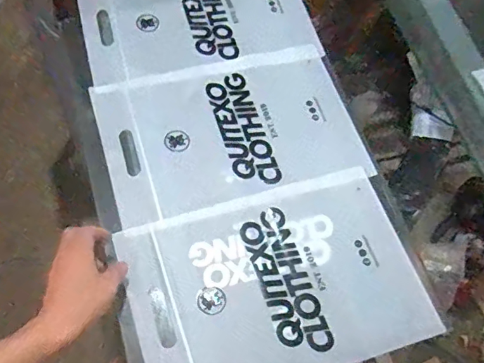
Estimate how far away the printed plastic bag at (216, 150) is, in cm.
69.0
